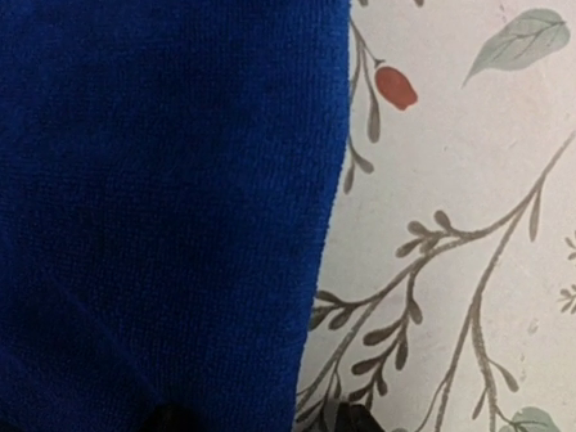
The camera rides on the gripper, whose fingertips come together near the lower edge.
pointing line of jaws within 4 centimetres of the blue towel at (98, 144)
Return a boolean. False
How far away along the pointing direction is the blue towel from the gripper fingertips? In centimeters, please. Number only. 2.8
